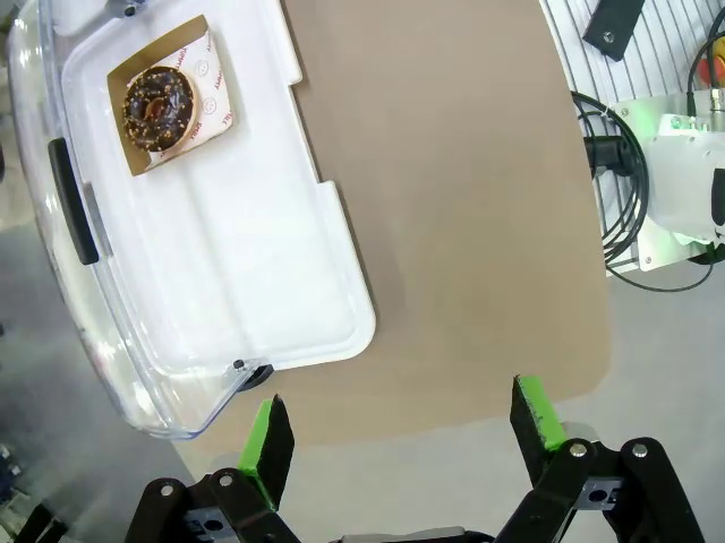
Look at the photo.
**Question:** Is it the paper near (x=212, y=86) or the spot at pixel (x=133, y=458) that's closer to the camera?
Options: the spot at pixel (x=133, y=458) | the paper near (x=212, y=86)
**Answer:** the paper near (x=212, y=86)

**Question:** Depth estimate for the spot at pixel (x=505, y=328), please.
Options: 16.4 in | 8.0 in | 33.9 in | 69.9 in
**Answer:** 16.4 in

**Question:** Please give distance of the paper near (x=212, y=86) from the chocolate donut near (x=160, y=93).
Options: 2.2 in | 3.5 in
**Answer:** 2.2 in

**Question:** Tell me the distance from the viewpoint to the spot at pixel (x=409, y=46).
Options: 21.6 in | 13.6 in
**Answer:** 13.6 in

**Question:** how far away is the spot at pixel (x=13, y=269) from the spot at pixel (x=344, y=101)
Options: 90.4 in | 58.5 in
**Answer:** 90.4 in

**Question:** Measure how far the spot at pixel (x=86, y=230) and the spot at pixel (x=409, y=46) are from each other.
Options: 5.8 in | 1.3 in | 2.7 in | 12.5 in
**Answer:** 12.5 in

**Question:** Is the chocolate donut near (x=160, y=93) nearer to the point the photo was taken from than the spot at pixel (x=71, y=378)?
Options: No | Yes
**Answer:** Yes

